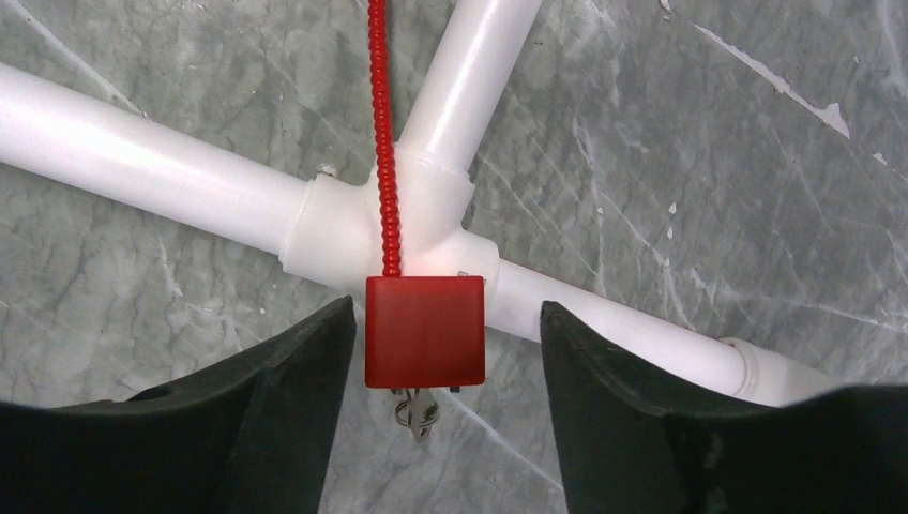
Q1. Check whether the width of the small red block is under 2 cm.
A1. nope

